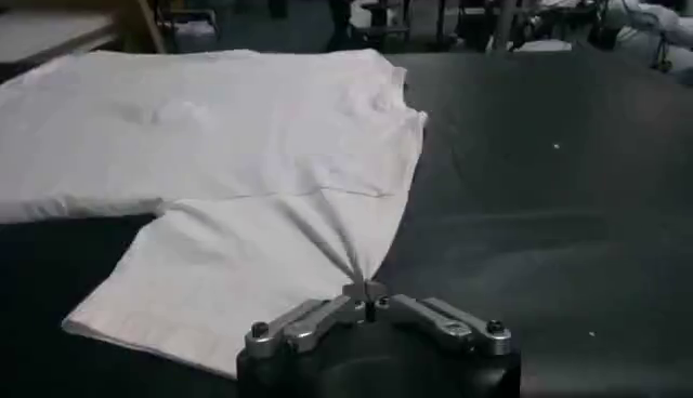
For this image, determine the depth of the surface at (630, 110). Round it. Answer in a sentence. Measured from the camera, the surface at (630, 110) is 41 centimeters away.
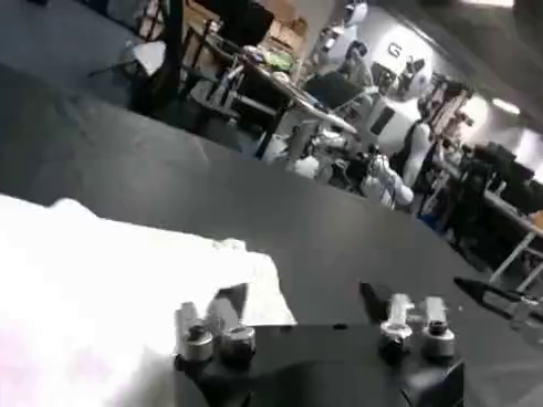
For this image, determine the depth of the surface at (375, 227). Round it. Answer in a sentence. Measured from the camera, the surface at (375, 227) is 63 centimeters away.
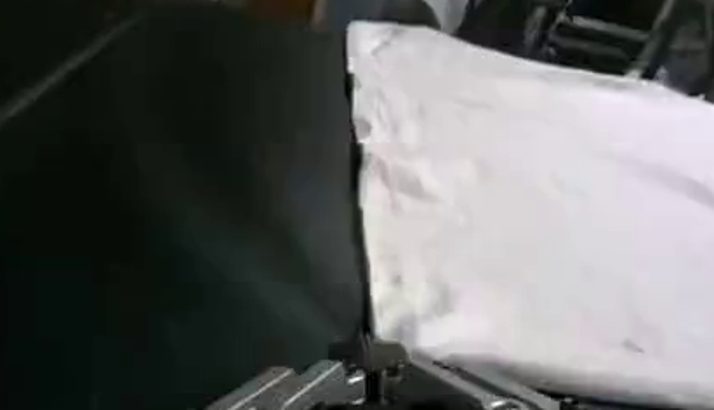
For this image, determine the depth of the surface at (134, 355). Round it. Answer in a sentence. Measured from the camera, the surface at (134, 355) is 20 centimeters away.
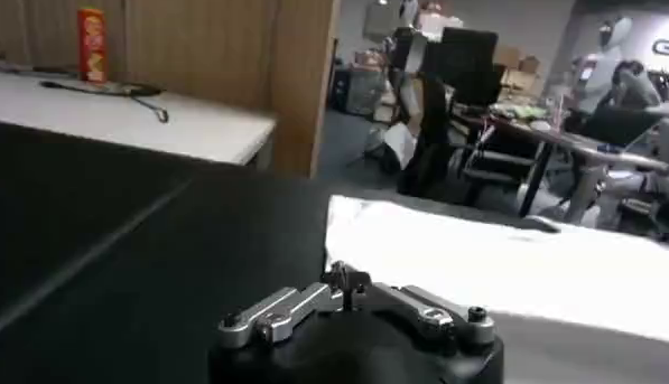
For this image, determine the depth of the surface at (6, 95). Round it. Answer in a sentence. Measured from the camera, the surface at (6, 95) is 87 centimeters away.
